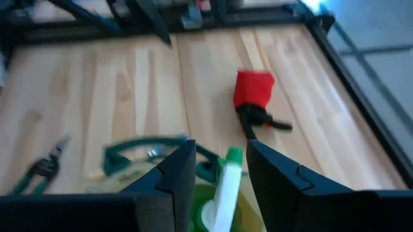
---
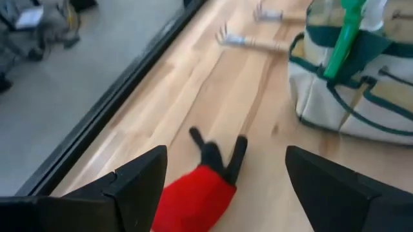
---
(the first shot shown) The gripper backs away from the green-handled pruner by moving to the right.
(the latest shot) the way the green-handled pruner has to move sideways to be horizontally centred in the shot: left.
